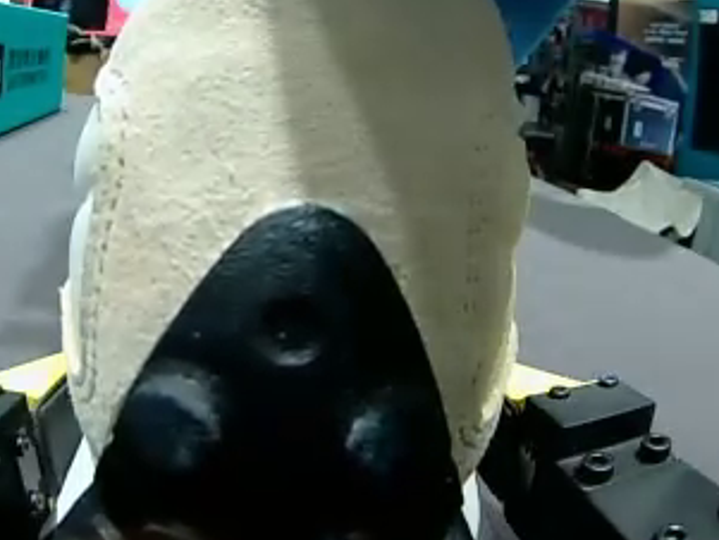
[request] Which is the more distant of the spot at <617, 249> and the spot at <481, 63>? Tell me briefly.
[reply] The spot at <617, 249> is more distant.
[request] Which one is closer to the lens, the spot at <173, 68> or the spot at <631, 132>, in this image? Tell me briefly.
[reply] The spot at <173, 68>, I think.
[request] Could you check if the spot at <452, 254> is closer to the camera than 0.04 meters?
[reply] No.
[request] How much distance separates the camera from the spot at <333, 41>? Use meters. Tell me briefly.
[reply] Depth: 0.056 meters.
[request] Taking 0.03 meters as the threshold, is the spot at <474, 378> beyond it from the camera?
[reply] Yes.
